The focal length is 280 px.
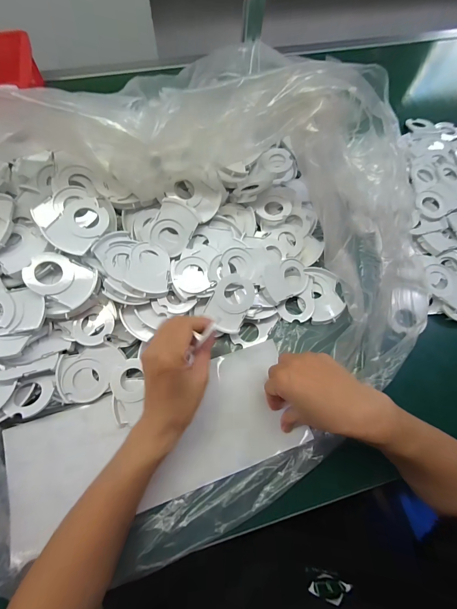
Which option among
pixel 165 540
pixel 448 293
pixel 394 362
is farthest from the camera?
pixel 448 293

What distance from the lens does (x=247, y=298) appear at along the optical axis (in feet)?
1.25

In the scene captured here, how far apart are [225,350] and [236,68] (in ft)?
1.20

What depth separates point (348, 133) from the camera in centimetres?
36.4

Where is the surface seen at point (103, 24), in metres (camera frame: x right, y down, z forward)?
(-0.369, -0.830, 0.820)

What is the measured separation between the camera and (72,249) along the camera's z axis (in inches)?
13.63

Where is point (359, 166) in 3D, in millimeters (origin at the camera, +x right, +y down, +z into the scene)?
(168, -178, 357)

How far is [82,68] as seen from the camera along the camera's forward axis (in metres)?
0.89

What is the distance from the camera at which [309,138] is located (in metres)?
0.34

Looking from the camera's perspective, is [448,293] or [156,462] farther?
[448,293]

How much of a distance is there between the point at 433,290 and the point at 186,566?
0.49 m

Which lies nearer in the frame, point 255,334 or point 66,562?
point 66,562

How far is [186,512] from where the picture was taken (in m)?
0.31

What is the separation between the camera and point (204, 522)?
309 millimetres

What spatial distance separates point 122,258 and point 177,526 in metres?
0.32

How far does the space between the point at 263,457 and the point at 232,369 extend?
4.46 inches

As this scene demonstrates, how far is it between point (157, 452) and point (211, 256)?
9.74 inches

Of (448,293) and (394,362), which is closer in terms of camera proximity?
(394,362)

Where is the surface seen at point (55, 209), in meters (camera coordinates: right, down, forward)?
(-0.220, -0.122, 0.354)

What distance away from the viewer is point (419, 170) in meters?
0.49

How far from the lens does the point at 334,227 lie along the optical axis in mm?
391

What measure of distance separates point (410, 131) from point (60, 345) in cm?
76.0

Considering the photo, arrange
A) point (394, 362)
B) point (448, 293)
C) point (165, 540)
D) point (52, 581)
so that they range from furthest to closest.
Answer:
point (448, 293) > point (394, 362) > point (165, 540) > point (52, 581)
